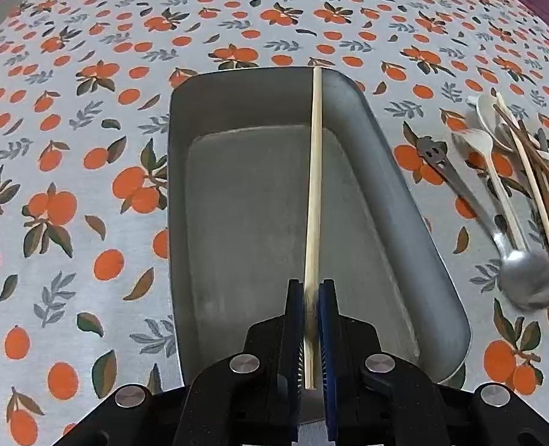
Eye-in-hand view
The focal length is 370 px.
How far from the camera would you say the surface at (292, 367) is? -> roughly 3.3 inches
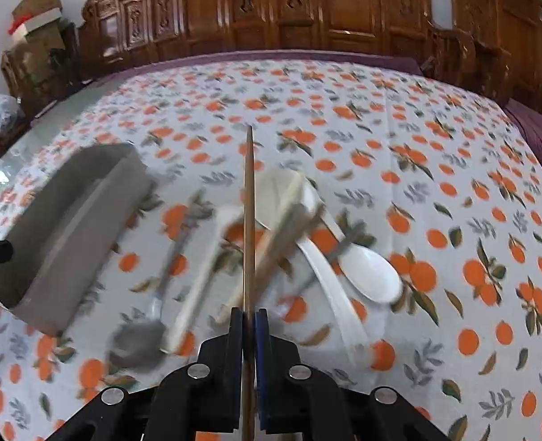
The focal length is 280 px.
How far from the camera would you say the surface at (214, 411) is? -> roughly 2.4 inches
